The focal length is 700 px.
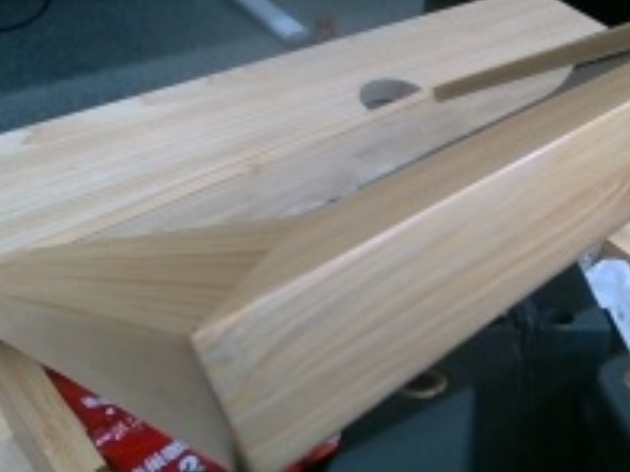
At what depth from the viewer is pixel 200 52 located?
5.773ft

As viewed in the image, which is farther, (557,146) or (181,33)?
(181,33)

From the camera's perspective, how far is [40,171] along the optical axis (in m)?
0.410

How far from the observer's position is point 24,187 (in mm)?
401

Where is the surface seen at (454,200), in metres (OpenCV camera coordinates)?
(0.014, -0.004, 0.070)

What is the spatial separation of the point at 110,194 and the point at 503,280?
35.1 centimetres

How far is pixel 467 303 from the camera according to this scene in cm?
7.2

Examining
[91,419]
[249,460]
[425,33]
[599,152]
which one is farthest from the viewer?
[425,33]

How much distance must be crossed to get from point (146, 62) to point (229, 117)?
4.379 ft

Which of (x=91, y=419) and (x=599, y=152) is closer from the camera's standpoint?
(x=599, y=152)

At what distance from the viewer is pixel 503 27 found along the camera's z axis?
0.577 m

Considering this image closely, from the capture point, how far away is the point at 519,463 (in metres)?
0.080

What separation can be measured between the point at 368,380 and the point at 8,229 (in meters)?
0.349

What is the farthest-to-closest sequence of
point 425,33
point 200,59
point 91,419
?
1. point 200,59
2. point 425,33
3. point 91,419

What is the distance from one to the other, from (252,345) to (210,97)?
1.407 ft

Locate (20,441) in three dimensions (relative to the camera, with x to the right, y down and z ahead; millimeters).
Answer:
(-107, 76, 278)

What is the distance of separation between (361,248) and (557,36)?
57.3 centimetres

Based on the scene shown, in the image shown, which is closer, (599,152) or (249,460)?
(249,460)

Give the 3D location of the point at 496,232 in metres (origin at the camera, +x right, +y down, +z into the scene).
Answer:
(0.020, 0.000, 0.073)

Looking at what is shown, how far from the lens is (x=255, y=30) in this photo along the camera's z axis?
1.861 meters

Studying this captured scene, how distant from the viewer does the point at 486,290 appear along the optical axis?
73 mm

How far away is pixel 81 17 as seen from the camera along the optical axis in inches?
72.69
